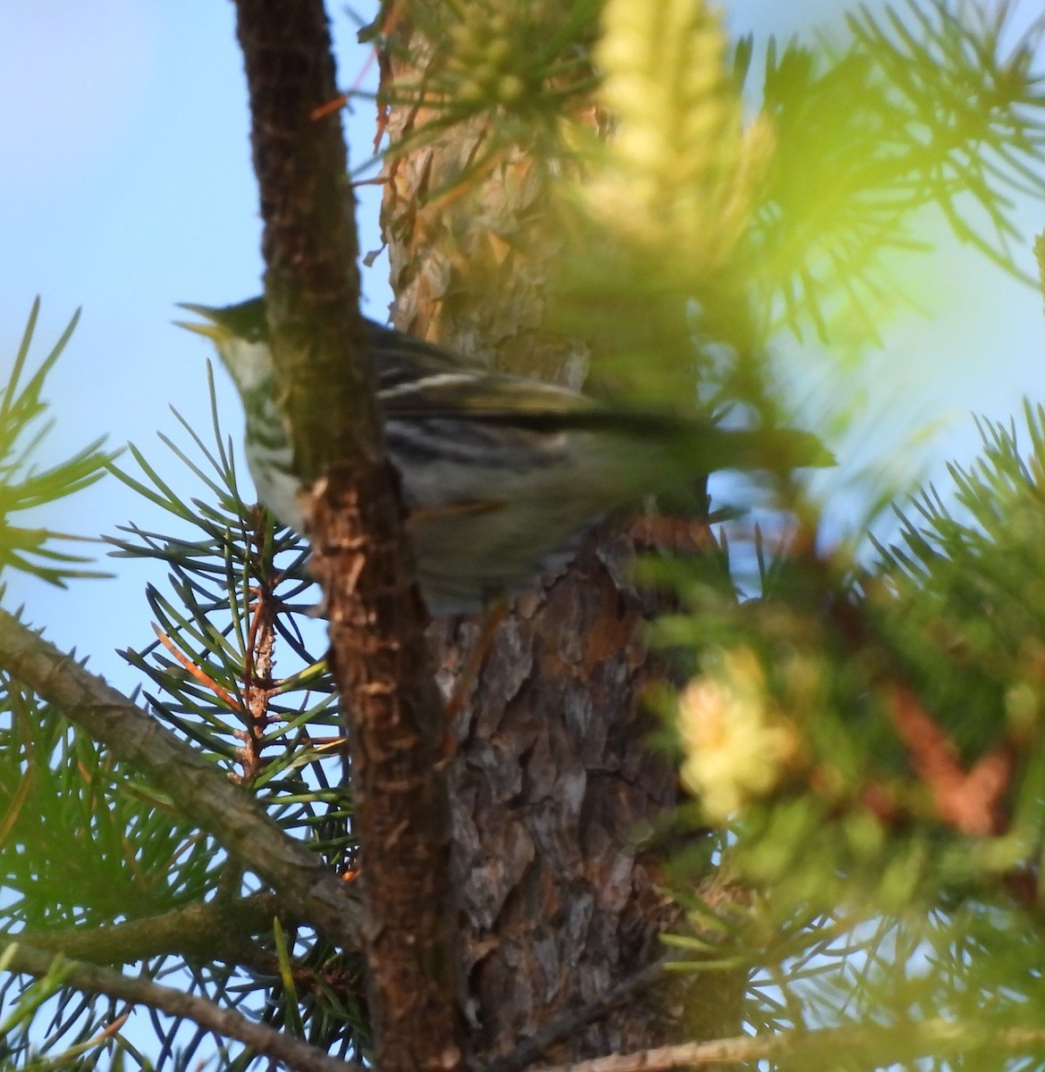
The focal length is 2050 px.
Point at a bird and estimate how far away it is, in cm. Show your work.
Pixel: (487, 454)
Edges: (181, 325), (830, 459)
Apparent size = sqrt((830 - 181)**2 + (459 - 325)**2) = 663 px
Real size ~ 12.7 cm
Depth = focal length * real size / apparent size = 2050 * 12.7 / 663 = 39.3 cm
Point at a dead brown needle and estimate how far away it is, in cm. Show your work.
Pixel: (197, 670)
Edges: (153, 628), (240, 709)
Apparent size = sqrt((240 - 153)**2 + (709 - 628)**2) = 119 px
Real size ~ 2.5 cm
Depth = focal length * real size / apparent size = 2050 * 2.5 / 119 = 43.1 cm
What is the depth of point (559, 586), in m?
0.44
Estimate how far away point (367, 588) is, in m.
0.29
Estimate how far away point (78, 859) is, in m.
0.38
